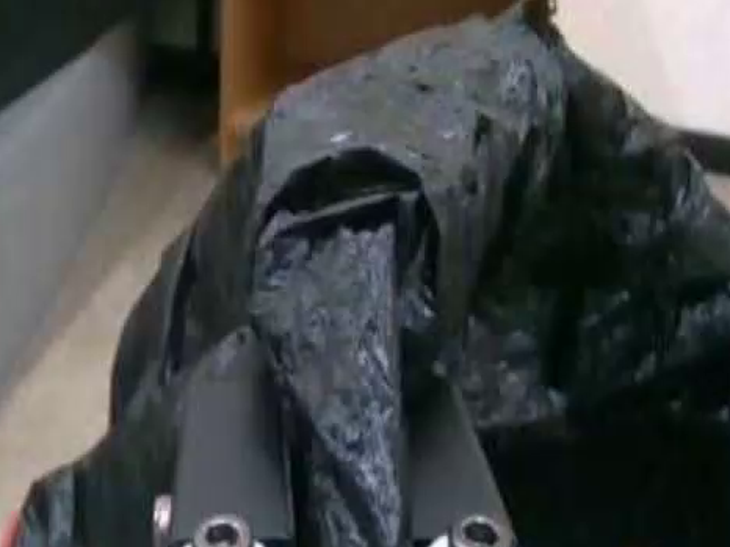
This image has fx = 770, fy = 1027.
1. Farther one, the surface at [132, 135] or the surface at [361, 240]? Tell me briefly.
The surface at [132, 135] is the more distant one.
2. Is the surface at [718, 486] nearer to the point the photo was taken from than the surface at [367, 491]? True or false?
False
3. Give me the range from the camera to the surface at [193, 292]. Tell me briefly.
Roughly 0.146 m.
